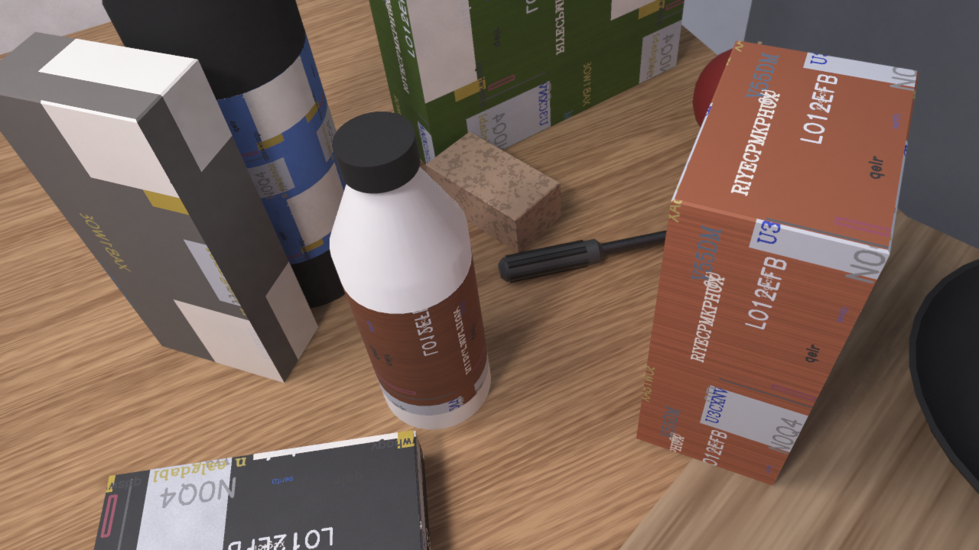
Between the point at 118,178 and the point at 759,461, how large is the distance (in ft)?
0.973

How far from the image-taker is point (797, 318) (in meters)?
0.257

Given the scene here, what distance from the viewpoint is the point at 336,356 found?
416 mm

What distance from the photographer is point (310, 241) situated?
1.315 feet

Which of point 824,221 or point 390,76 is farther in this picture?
point 390,76

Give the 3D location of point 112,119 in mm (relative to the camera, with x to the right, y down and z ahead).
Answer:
(-136, -56, 272)

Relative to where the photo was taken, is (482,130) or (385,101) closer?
(482,130)

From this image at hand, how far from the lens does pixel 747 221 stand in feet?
0.767

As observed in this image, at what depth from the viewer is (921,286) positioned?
411mm

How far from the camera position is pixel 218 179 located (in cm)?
31.7

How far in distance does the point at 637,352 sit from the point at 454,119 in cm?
18.3

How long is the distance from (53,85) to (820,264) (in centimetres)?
28.1

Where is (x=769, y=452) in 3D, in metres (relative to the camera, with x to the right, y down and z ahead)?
(0.121, 0.077, 0.328)

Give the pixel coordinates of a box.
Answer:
[772, 250]

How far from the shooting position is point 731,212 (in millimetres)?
235

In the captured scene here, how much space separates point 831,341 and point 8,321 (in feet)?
1.468

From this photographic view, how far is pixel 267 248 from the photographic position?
363 millimetres

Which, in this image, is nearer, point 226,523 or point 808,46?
point 226,523
